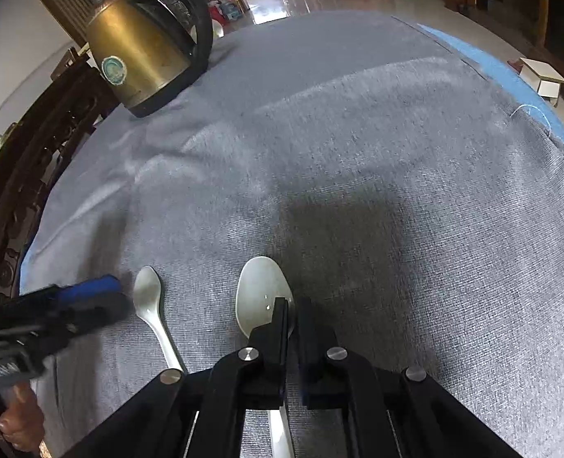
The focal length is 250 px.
Prompt: Estimate how far from the lens the surface at [363, 193] is. Measure in cm.
Response: 14.3 cm.

Prompt: Estimate how far from the lens the surface at [214, 52] is. Measure in cm.
Response: 36.7 cm.

Prompt: Estimate how far from the lens the surface at [437, 200] is. Measure in cm.
Response: 12.5 cm.

Prompt: Estimate how far from the lens the surface at [354, 37] is. Measure in cm.
Response: 24.1 cm.

Prompt: Estimate how far from the lens the surface at [391, 305] is. Measure in cm.
Response: 11.1 cm.

